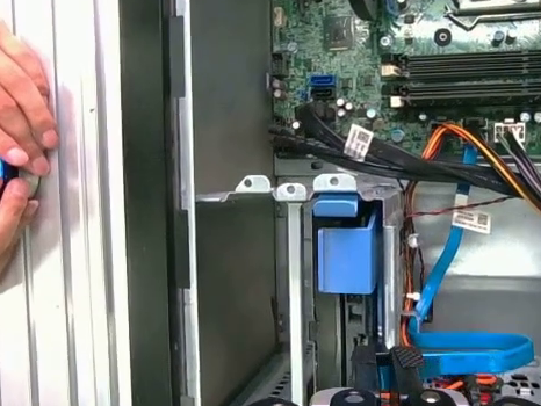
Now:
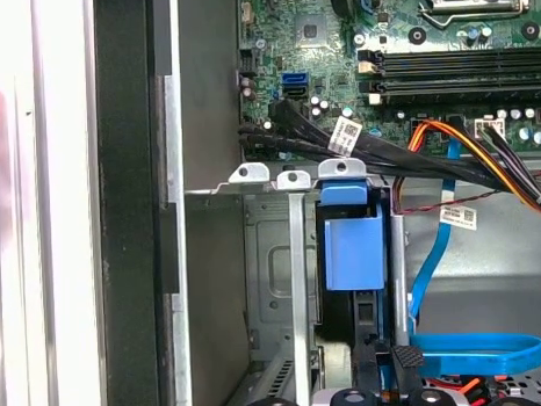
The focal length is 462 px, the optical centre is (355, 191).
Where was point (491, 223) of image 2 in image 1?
[513, 225]
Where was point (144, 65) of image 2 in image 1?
[160, 89]
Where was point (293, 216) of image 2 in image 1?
[292, 223]
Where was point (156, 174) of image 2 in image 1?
[171, 184]
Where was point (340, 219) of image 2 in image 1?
[333, 228]
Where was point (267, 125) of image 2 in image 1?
[296, 125]
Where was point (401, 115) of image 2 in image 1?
[423, 117]
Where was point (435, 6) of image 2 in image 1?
[462, 7]
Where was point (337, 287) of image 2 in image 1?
[328, 290]
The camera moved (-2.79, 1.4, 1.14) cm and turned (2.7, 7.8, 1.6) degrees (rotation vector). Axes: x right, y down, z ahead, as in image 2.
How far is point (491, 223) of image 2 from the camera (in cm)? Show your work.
Match in image 1: (513, 225)
Lens distortion: small
Without the rotation = (513, 225) rotated by (-2.7, -7.8, -1.6) degrees = (447, 242)
Disparity in x = 447 - 491 = -44 px
Pixels from centre = 447 - 355 = 92 px
Depth = (focal length · move right - pixels from centre · move ahead) / disparity = (462 · (-2.79) - 92 · 1.14) / (-44) = (-1288.98 - 104.88) / (-44) = -1393.86 / (-44) = 31.7 cm
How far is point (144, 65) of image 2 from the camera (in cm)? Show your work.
Match in image 1: (160, 89)
Lens distortion: small
Without the rotation = (160, 89) rotated by (-2.7, -7.8, -1.6) degrees = (80, 112)
Disparity in x = 80 - 144 = -64 px
Pixels from centre = 80 - 355 = -275 px
Depth = (focal length · move right - pixels from centre · move ahead) / disparity = (462 · (-2.79) - (-275) · 1.14) / (-64) = (-1288.98 - (-313.5)) / (-64) = -975.48 / (-64) = 15.2 cm
